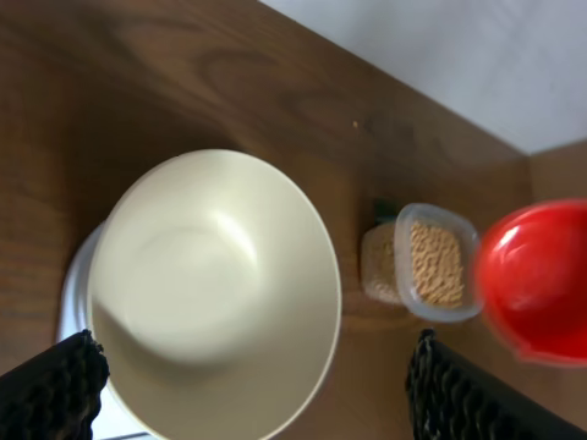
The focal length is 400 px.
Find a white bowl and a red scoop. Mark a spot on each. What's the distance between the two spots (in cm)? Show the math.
White bowl: pixel (214, 286), depth ≈ 29.5 cm
Red scoop: pixel (563, 258), depth ≈ 15.8 cm
Gap in the image plane ≈ 15.9 cm
Depth gap = 29.5 - 15.8 = 13.7 cm
Total distance = √(gap in the image plane² + depth gap²) = √(15.9² + 13.7²) = 21.0 cm
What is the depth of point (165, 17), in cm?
35.1
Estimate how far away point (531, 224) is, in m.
0.15
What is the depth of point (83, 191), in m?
0.28
